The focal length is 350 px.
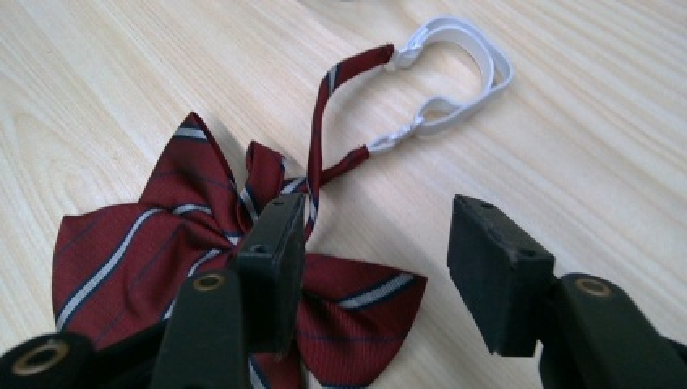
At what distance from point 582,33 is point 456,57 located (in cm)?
6.0

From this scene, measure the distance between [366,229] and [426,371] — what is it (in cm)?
6.0

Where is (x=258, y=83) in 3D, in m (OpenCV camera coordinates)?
(-0.042, -0.055, 0.174)

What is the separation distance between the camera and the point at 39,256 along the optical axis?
163 millimetres

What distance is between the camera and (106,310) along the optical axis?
0.142m

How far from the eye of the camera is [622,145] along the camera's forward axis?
149mm

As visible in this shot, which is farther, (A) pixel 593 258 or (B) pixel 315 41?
(B) pixel 315 41

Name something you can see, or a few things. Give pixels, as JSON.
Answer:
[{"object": "single striped bow tie", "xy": [195, 260]}]

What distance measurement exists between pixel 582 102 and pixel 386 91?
87mm

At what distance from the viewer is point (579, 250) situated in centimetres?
14.0

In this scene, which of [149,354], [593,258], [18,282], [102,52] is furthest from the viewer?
[102,52]

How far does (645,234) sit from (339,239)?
4.83 inches

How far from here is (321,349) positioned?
0.133 m

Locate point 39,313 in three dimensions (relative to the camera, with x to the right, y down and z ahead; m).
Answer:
(-0.135, 0.053, 0.156)

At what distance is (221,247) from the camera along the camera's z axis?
144 millimetres

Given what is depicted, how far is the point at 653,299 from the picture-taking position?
0.437ft

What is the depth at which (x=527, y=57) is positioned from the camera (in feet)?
0.537

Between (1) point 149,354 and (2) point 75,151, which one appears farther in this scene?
(2) point 75,151
